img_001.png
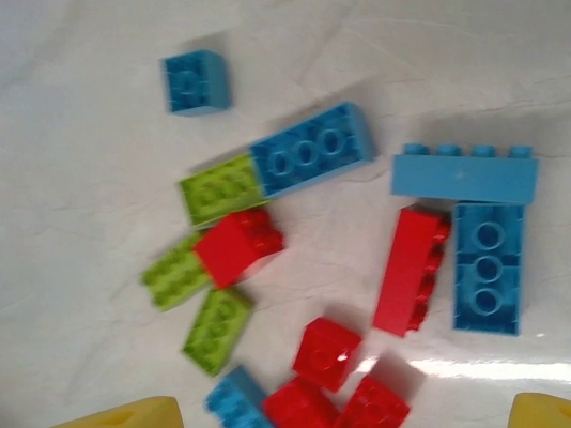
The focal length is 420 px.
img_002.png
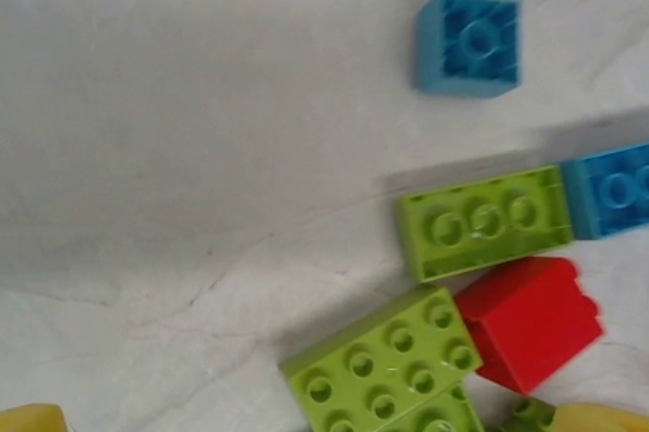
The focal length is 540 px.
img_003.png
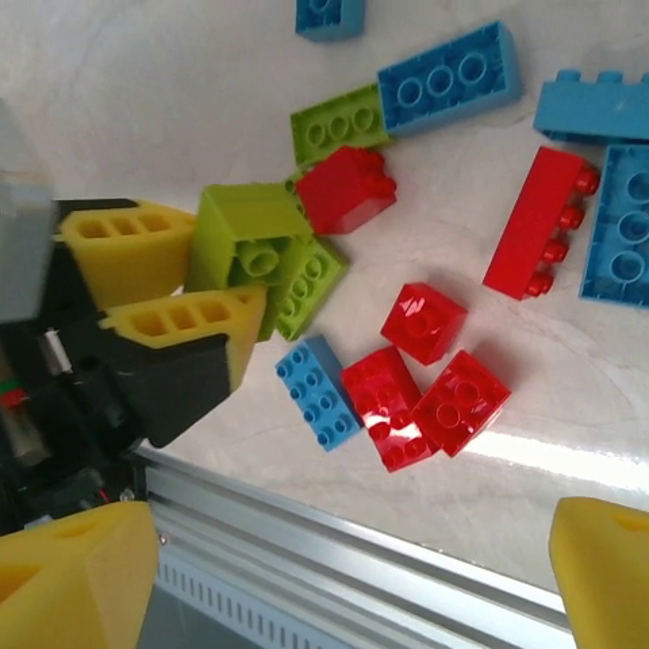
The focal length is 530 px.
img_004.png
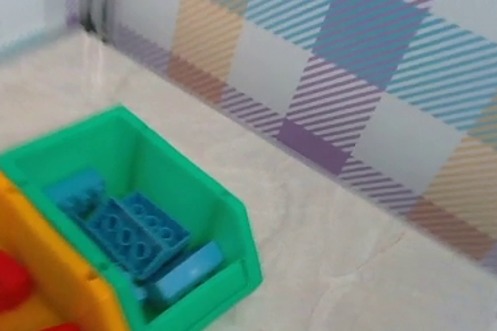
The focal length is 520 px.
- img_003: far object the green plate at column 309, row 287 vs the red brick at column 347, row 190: The green plate.
